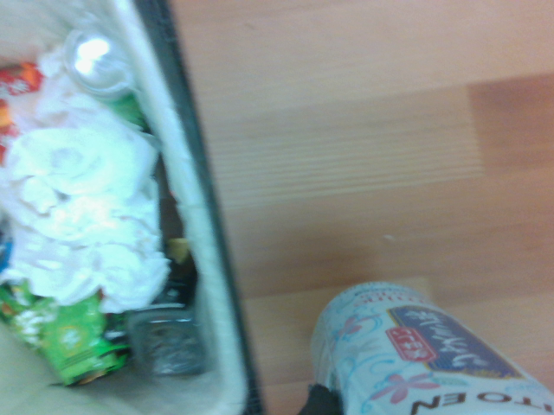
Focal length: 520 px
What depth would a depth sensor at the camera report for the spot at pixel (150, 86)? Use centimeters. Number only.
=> 33.5
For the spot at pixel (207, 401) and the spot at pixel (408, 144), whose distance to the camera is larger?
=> spot at pixel (207, 401)
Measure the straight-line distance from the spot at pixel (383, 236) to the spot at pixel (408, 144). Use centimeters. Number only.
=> 4.7
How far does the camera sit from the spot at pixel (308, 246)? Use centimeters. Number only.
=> 26.1
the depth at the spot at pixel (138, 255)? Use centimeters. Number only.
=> 41.9
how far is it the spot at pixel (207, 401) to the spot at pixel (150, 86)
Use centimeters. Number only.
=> 21.0
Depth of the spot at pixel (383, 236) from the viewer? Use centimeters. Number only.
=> 26.2
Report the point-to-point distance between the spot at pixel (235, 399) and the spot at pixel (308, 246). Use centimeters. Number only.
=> 13.4
